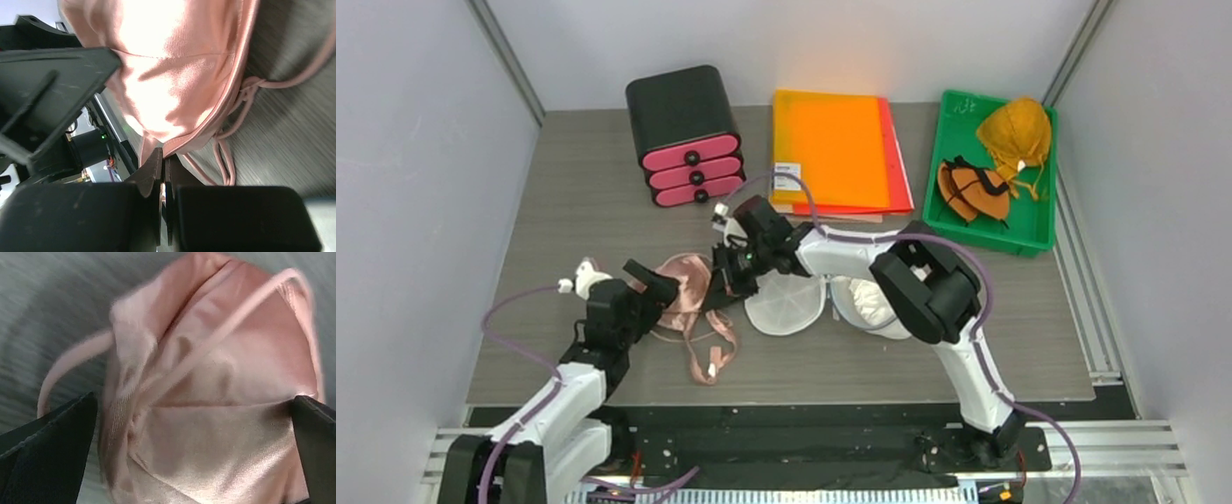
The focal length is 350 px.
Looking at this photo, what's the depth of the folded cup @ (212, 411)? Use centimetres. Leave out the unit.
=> 13.7
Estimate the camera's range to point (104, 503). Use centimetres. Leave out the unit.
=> 16.6
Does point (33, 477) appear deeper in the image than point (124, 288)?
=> No.
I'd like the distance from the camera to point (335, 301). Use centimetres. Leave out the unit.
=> 25.8
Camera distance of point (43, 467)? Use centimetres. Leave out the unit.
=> 10.3
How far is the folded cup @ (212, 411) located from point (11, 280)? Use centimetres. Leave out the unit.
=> 9.1
